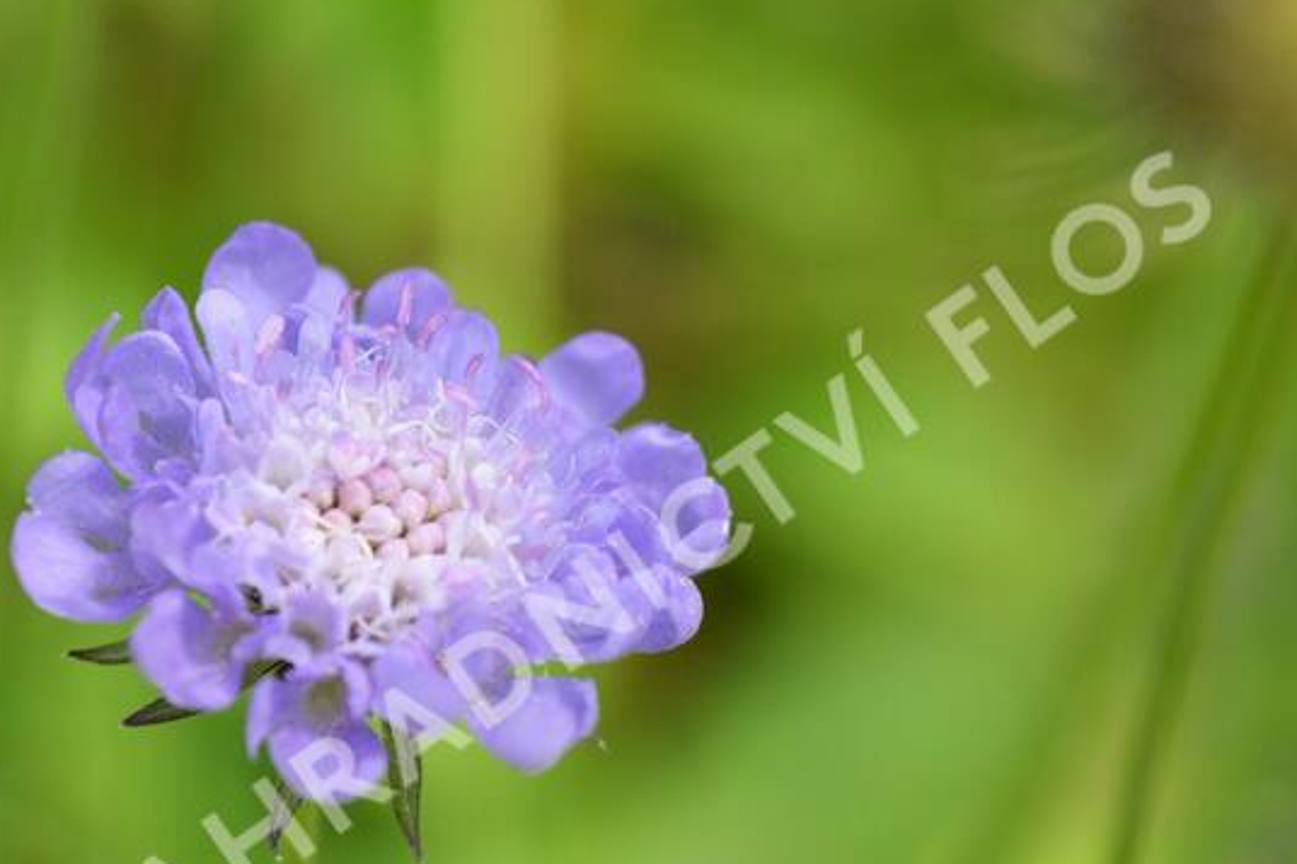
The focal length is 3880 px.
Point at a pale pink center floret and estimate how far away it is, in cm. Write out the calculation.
Pixel: (378, 507)
Opposite edges: (211, 487), (543, 521)
Size in pixels = √((543 − 211)² + (521 − 487)²) = 334 px
Actual size ≈ 1.8 cm
Distance = focal length × actual size ÷ size in pixels = 3880 × 1.8 ÷ 334 = 20.9 cm
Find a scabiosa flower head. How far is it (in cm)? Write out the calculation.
Pixel: (366, 516)
Opposite edges: (52, 458), (710, 565)
Size in pixels = √((710 − 52)² + (565 − 458)²) = 667 px
Actual size ≈ 3.6 cm
Distance = focal length × actual size ÷ size in pixels = 3880 × 3.6 ÷ 667 = 20.9 cm
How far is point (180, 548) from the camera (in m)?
0.197
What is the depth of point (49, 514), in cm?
20.0
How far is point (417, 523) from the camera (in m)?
0.214
